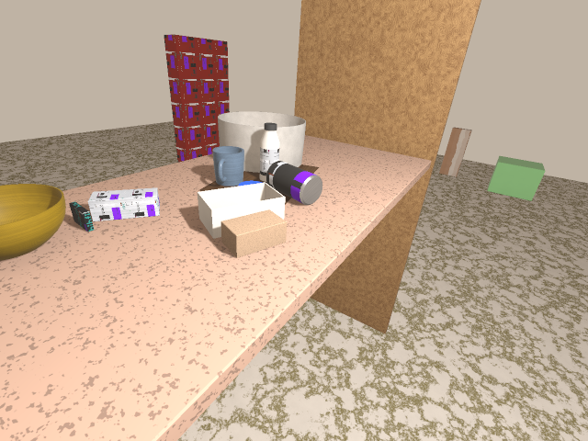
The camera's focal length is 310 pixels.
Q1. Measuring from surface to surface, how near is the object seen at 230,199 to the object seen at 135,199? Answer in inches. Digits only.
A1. 3

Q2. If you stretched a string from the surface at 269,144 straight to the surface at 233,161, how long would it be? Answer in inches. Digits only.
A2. 4

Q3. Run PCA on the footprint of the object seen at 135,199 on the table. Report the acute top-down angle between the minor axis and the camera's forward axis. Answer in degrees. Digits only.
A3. 20

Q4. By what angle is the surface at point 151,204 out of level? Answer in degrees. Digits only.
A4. 90

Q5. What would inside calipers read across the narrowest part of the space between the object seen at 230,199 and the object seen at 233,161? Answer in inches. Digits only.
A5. 4

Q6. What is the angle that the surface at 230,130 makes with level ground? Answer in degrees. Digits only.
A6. 89

